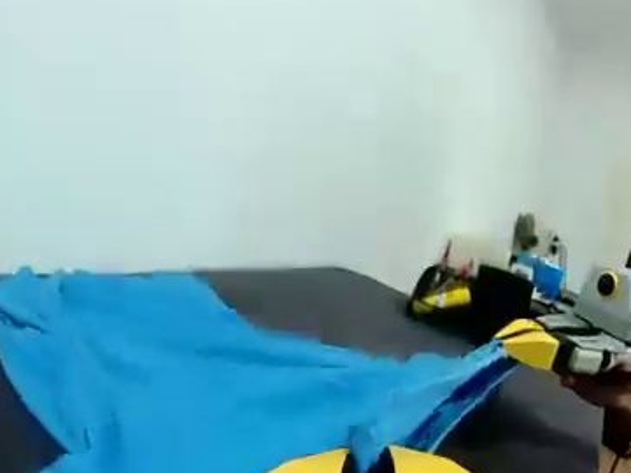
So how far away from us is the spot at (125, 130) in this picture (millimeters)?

503 mm, roughly.

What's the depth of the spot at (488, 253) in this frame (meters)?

Roughly 1.322 m.

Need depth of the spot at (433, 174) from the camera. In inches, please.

Around 45.7 in.

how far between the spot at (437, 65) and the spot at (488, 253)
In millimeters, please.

About 735 mm apart.

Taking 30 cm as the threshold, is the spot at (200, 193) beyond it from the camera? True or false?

True

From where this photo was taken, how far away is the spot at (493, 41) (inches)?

The depth is 47.3 in.

